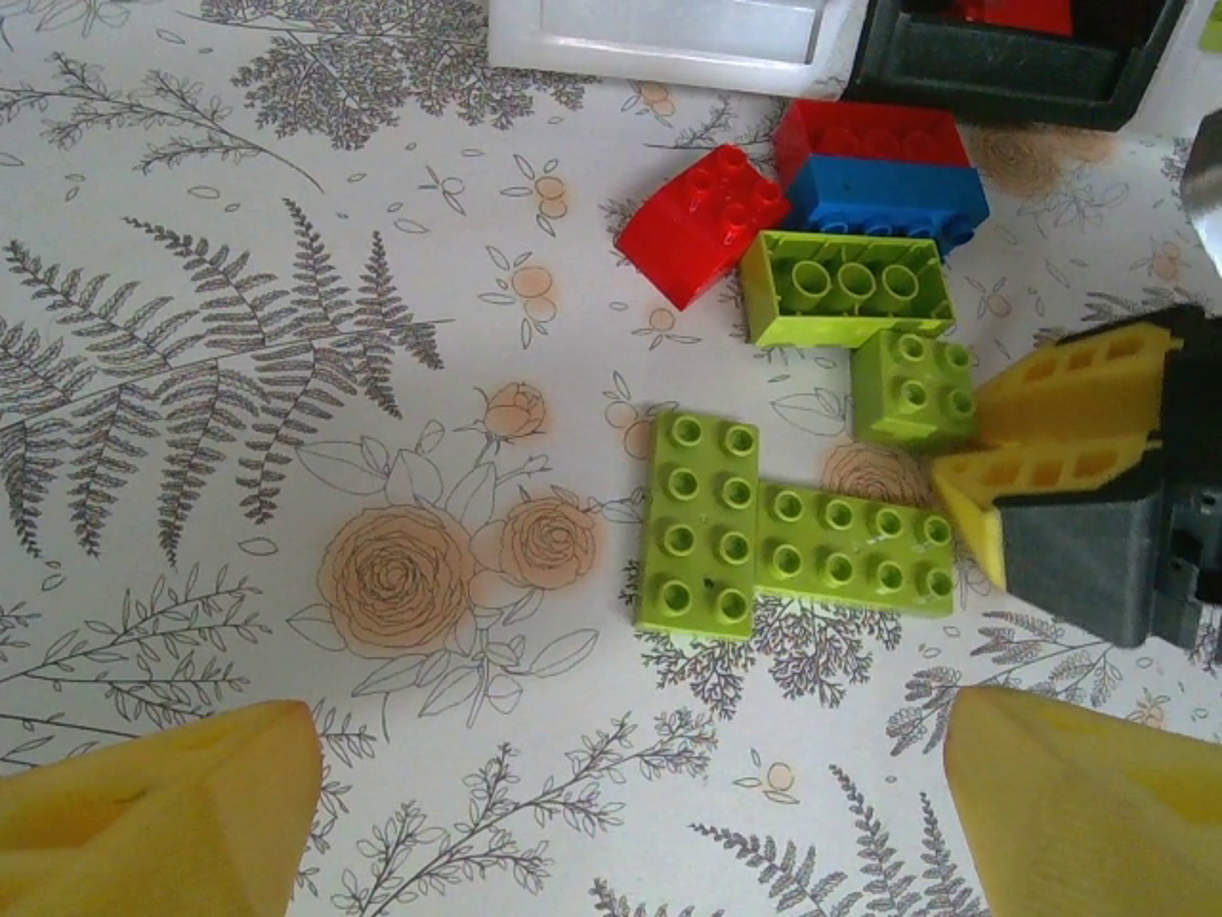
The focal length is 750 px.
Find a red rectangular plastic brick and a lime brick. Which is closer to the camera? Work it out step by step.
Red rectangular plastic brick: pixel (816, 128), depth ≈ 25.3 cm
Lime brick: pixel (829, 545), depth ≈ 21.8 cm
Compare the depths: 21.8 < 25.3
Answer: lime brick
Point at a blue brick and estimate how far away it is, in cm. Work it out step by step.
Location: (842, 195)
Opposite edges: (788, 198), (988, 213)
Apparent size = √((988 - 788)² + (213 - 198)²) = 201 px
Actual size ≈ 6.7 cm
Depth = focal length · actual size / apparent size = 750 · 6.7 / 201 = 25.0 cm
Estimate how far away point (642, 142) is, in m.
0.26
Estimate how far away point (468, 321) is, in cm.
22.5
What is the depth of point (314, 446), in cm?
20.3
